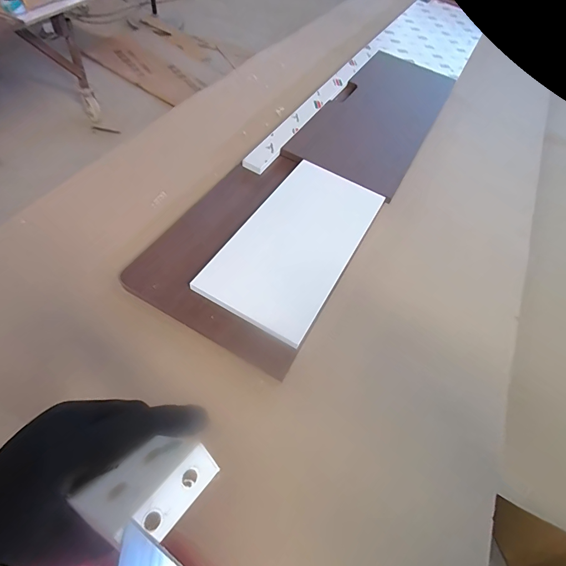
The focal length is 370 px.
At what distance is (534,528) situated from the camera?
4.029ft

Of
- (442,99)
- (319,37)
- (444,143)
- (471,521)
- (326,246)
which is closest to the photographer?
(471,521)

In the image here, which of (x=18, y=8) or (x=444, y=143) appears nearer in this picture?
(x=444, y=143)

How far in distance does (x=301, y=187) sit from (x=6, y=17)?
144.4 cm

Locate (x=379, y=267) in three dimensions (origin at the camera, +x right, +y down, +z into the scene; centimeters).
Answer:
(20.1, -3.2, 76.3)

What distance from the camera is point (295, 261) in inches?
28.55

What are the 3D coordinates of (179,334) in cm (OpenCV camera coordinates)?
(-17.2, 8.6, 61.1)

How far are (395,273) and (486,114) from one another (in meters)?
0.768

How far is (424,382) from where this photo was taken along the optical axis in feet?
2.285

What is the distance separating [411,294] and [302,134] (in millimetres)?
504

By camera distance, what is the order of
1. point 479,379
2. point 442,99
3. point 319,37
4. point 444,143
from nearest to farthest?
point 479,379, point 444,143, point 442,99, point 319,37

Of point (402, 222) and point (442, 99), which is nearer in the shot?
point (402, 222)

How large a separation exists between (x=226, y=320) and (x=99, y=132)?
6.642 ft

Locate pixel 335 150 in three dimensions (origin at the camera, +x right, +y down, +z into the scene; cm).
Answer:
(13.5, -34.2, 94.8)

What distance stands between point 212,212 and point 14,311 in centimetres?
104.7

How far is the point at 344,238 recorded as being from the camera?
0.776 m

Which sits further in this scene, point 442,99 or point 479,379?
point 442,99

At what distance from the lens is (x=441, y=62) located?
4.280 ft

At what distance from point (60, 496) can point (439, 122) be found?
1.212 meters

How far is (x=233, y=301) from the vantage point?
659mm

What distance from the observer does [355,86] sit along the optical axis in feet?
3.750

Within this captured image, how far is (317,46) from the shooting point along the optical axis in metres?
1.347

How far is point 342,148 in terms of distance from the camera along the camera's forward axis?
954mm
